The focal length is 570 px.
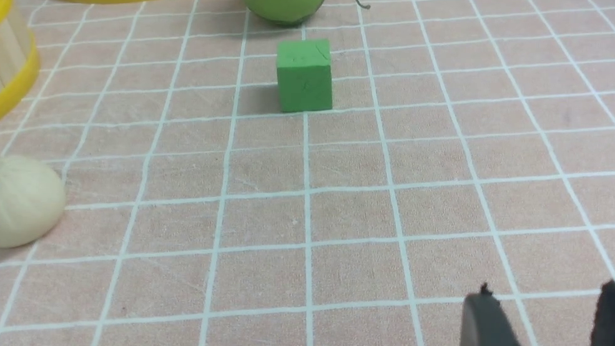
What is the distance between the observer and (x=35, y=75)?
0.44 m

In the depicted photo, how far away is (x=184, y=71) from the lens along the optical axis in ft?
1.42

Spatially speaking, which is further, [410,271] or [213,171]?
[213,171]

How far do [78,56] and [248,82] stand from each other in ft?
0.49

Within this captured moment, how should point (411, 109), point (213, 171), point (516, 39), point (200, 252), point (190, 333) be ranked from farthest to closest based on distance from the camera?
1. point (516, 39)
2. point (411, 109)
3. point (213, 171)
4. point (200, 252)
5. point (190, 333)

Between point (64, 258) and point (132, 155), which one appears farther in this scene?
point (132, 155)

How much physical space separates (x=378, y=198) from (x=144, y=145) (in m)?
0.16

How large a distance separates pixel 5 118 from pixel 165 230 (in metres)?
0.17

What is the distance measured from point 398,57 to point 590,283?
8.73 inches

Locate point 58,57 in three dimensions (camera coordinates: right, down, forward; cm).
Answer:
(-19.7, -9.1, 46.1)

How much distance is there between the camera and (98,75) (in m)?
0.44

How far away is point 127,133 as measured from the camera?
1.238 ft

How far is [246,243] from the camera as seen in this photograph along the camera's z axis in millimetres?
298

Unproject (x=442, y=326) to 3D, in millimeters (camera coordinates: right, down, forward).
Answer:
(61, 69, 251)

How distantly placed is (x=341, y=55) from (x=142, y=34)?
17.1 centimetres

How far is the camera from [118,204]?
327mm

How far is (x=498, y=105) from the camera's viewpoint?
1.219ft

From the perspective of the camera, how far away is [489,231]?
29.1 cm

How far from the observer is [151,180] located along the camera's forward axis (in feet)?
1.12

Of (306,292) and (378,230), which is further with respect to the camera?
(378,230)

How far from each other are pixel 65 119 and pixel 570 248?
0.33 meters

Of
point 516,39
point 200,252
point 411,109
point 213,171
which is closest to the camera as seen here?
point 200,252

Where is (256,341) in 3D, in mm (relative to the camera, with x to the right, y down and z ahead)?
(-23, 76, 253)
